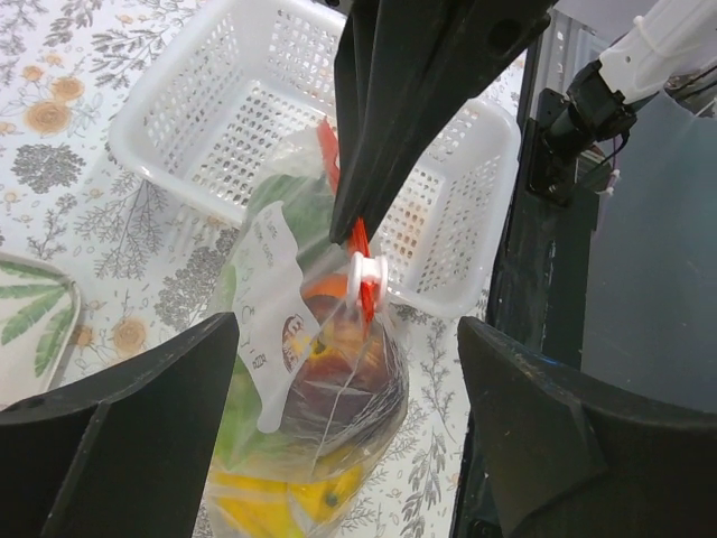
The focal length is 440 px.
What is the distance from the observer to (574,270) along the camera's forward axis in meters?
0.572

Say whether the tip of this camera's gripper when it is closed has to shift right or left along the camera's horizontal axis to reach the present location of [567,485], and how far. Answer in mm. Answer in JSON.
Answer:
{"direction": "right", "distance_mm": 39}

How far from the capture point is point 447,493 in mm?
432

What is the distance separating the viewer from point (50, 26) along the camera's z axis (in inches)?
19.30

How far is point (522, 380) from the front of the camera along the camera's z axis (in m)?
0.095

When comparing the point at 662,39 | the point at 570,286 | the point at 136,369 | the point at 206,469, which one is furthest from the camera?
the point at 570,286

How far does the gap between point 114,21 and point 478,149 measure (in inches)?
17.94

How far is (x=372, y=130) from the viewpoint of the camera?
0.437 feet

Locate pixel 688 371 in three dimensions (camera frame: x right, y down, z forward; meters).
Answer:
(0.443, 0.129, 0.567)

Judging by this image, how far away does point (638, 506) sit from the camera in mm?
60

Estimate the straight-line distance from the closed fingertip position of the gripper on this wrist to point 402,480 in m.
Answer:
0.336

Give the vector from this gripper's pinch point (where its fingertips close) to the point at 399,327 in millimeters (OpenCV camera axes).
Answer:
(55, 41, 329)

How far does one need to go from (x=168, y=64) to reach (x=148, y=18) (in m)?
0.200

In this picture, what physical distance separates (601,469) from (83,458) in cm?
7.8

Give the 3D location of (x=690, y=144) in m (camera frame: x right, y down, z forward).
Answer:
(0.575, -0.218, 0.732)

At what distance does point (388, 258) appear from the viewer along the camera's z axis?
0.500 metres

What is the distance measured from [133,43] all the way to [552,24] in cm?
66.3

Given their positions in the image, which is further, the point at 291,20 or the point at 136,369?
the point at 291,20

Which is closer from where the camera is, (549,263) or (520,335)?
(520,335)

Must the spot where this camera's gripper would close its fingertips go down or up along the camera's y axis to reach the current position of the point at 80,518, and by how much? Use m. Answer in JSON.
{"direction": "down", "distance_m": 0.020}

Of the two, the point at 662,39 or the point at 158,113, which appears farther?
the point at 662,39

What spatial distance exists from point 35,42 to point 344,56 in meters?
0.495

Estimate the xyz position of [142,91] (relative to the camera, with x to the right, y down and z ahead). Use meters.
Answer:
(-0.179, -0.157, 0.377)

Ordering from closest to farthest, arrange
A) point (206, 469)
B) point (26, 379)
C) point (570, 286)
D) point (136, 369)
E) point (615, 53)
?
1. point (136, 369)
2. point (206, 469)
3. point (26, 379)
4. point (615, 53)
5. point (570, 286)

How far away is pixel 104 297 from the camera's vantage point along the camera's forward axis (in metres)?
0.410

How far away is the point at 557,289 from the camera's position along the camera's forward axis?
0.554 meters

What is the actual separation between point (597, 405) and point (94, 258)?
45.0 centimetres
